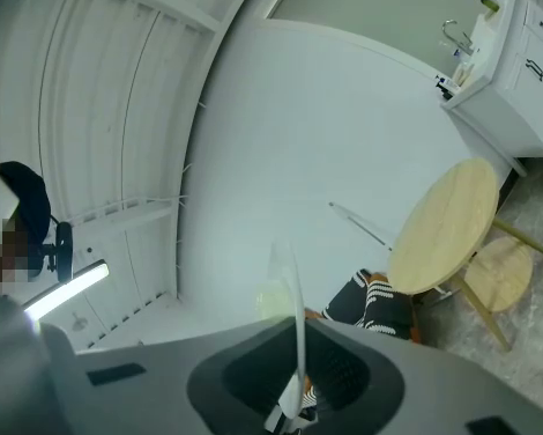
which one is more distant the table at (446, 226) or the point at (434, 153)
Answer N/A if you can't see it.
point at (434, 153)
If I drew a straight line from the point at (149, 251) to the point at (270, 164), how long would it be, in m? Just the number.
2.047
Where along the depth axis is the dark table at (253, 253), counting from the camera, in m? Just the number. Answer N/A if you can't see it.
N/A
